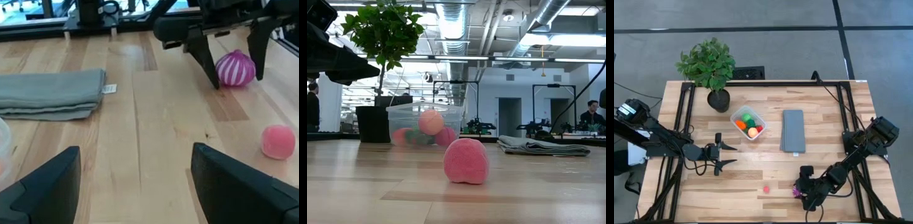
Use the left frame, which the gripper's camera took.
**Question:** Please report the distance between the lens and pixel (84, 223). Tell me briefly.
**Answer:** Pixel (84, 223) has a depth from the camera of 224 mm.

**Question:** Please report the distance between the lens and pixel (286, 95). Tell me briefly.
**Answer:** Pixel (286, 95) has a depth from the camera of 399 mm.

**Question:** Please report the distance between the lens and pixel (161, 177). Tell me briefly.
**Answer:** Pixel (161, 177) has a depth from the camera of 270 mm.

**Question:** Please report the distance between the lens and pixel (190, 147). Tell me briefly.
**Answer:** Pixel (190, 147) has a depth from the camera of 308 mm.

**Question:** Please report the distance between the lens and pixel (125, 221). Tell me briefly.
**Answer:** Pixel (125, 221) has a depth from the camera of 228 mm.

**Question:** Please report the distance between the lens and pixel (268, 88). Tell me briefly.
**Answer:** Pixel (268, 88) has a depth from the camera of 416 mm.

